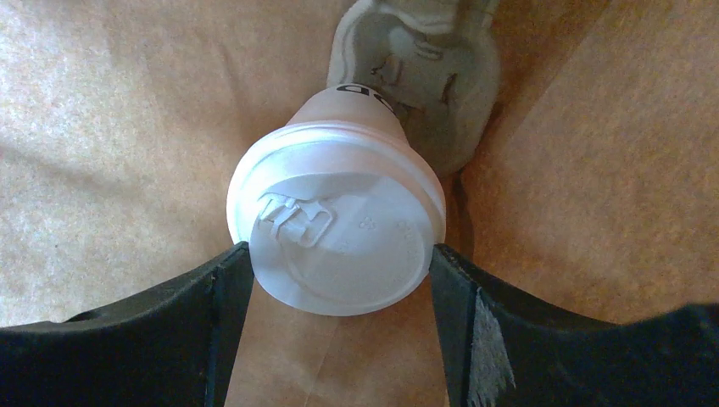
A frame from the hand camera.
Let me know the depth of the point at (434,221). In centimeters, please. 13.9 cm.
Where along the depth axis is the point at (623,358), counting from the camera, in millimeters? 46 mm.
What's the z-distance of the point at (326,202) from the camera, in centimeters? 13.0 cm.
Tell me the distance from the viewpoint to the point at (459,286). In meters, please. 0.106 m.
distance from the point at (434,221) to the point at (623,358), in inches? 3.7 in.
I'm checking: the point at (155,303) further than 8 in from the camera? No.
